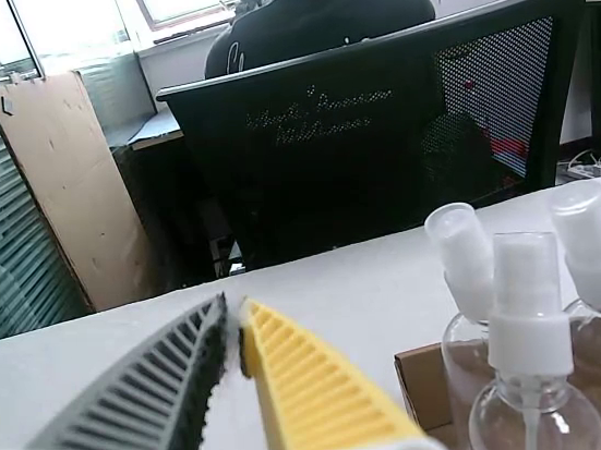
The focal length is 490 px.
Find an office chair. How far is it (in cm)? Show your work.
Pixel: (383, 131)
Edge pixels: (208, 181), (570, 77)
Size in the image = √((570 - 208)² + (181 - 77)²) = 377 px
Physical size ≈ 44.8 cm
Distance = focal length · physical size / size in the image = 490 · 44.8 / 377 = 58.2 cm
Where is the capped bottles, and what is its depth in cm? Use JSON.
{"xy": [525, 327], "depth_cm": 15.5}
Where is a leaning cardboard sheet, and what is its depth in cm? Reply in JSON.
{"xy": [68, 186], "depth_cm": 111.2}
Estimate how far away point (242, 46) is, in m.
0.827
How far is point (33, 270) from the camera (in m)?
1.091
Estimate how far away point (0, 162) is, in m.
1.040
